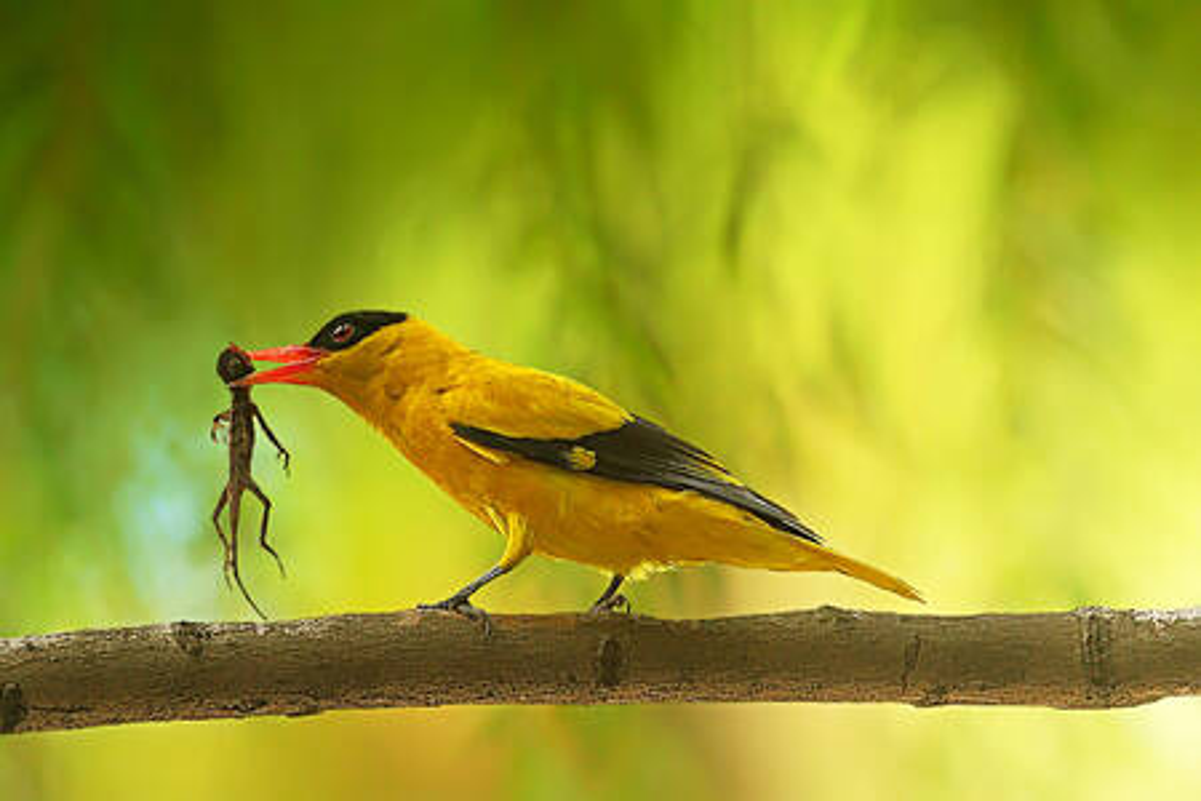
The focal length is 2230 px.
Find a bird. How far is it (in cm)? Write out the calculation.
Position in the image: (548, 460)
Endpoints: (249, 353), (922, 599)
Span in pixels = sqrt((922 - 249)^2 + (599 - 353)^2) = 717 px
True span ≈ 25.5 cm
Depth = focal length * true span / span in pixels = 2230 * 25.5 / 717 = 79.3 cm
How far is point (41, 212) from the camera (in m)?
0.795
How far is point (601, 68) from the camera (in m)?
0.809
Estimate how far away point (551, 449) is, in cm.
79.3
